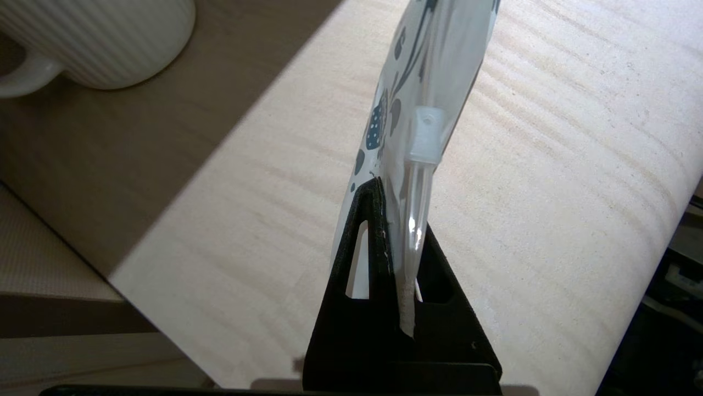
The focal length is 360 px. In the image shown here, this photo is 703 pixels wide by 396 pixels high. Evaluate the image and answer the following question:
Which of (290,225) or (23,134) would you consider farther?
(23,134)

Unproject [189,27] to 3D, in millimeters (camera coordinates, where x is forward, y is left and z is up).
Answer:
(207, 95, 103)

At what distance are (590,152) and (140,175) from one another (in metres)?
0.218

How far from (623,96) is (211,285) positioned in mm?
210

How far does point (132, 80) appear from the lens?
0.196 meters

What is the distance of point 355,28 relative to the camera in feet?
0.644

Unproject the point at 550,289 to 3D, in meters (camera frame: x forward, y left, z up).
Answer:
(0.144, -0.081, -0.035)

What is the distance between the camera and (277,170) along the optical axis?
0.569 feet

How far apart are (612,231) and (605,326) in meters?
0.039

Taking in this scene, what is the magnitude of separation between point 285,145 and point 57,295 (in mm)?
109

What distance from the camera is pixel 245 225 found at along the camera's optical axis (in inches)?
6.54

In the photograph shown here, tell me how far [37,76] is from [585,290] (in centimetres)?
27.4

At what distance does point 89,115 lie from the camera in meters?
0.199

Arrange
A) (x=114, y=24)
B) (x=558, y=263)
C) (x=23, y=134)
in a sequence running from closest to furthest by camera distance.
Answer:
(x=558, y=263)
(x=114, y=24)
(x=23, y=134)

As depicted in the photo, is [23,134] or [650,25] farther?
[23,134]

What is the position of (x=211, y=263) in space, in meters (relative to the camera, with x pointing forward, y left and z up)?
(0.162, 0.064, -0.027)

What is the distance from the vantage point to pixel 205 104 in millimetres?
192

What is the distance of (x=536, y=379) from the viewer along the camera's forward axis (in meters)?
0.135

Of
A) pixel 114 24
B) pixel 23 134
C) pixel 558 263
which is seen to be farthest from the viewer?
pixel 23 134

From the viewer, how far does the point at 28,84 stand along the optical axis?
176 millimetres

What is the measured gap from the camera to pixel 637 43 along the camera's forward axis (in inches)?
6.84

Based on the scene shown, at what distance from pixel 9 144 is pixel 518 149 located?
27.1 centimetres
